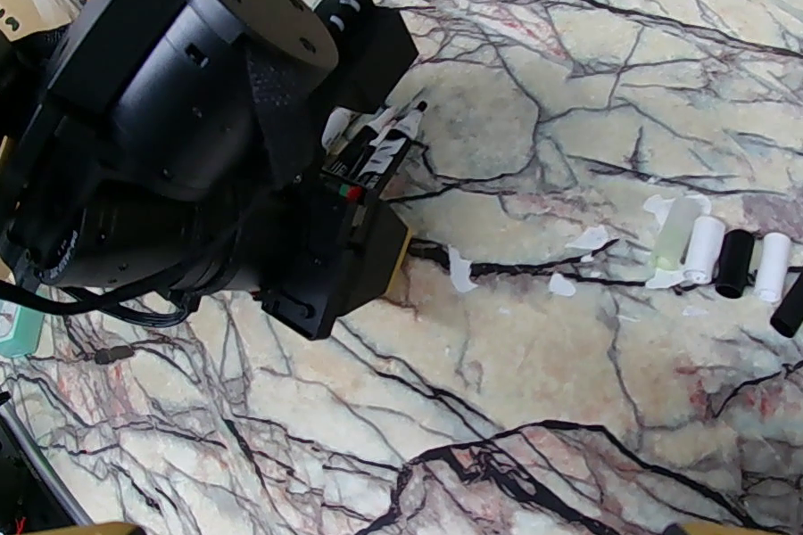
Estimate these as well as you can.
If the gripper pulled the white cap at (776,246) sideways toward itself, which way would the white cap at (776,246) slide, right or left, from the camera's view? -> left
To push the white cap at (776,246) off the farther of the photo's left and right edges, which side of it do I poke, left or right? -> right
